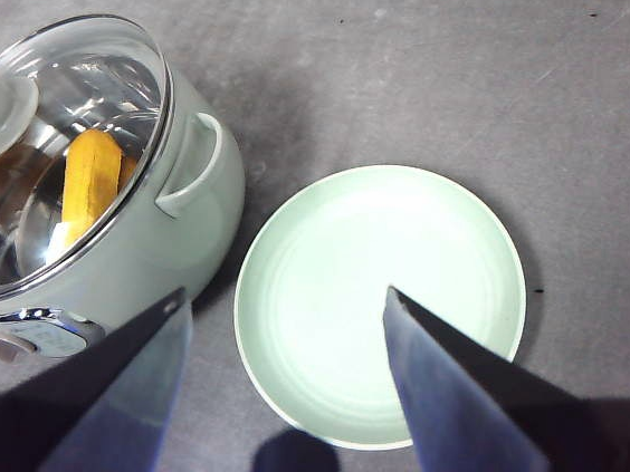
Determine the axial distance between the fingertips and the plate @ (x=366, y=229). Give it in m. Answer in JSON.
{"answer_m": 0.240}

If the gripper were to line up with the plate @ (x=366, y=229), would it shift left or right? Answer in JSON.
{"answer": "right"}

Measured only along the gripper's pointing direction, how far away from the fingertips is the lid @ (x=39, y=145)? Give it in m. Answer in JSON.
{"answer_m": 0.323}

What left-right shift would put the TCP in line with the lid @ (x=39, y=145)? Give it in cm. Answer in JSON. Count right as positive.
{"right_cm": -22.0}

